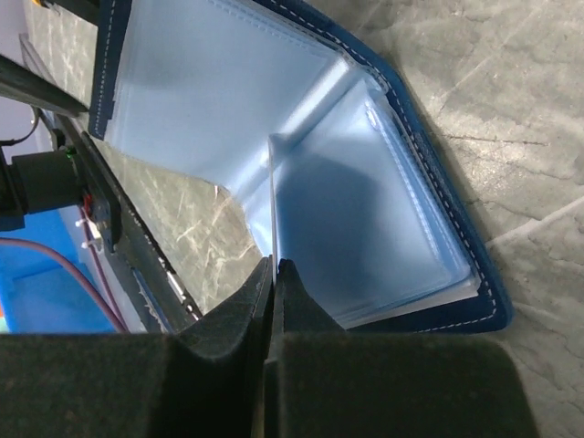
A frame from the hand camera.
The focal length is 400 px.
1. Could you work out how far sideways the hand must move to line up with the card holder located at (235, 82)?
1.4 cm left.
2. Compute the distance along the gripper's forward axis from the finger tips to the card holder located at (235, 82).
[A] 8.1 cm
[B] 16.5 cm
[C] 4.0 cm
[C]
